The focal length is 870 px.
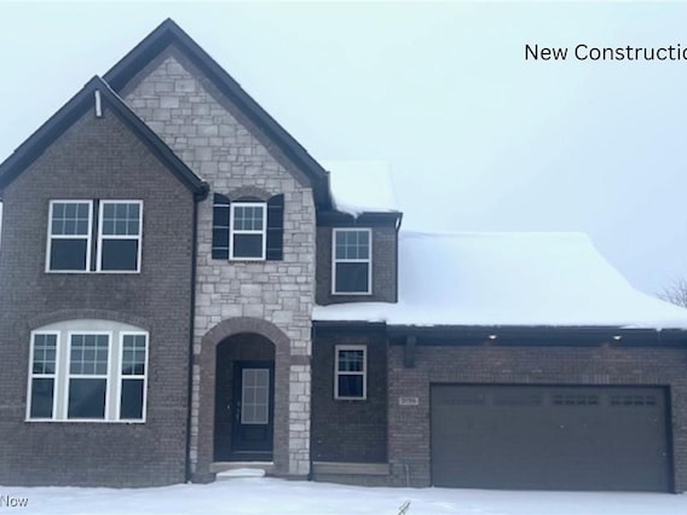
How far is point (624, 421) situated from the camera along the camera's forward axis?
1826 cm

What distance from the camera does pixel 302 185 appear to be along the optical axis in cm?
1833

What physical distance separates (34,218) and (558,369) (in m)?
11.2

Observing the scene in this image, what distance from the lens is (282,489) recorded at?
629 inches

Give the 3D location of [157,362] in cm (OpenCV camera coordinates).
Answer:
(-365, 206, 1716)

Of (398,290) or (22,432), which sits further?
(398,290)

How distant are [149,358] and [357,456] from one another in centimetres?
523

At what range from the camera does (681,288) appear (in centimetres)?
5987

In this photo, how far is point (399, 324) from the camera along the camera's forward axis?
702 inches

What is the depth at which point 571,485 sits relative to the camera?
18012 mm

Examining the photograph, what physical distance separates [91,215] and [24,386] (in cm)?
359

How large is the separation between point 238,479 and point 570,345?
24.2 ft

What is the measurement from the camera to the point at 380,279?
66.0ft

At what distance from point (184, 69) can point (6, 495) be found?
9273 mm

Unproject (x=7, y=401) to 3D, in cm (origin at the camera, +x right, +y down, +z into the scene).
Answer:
(-652, 281, 1695)

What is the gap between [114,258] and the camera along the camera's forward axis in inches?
691

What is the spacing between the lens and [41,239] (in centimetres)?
1754

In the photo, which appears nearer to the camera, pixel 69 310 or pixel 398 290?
pixel 69 310

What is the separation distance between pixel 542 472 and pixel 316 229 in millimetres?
7333

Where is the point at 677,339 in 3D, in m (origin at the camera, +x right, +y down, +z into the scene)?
(6.98, 1.71, 18.17)
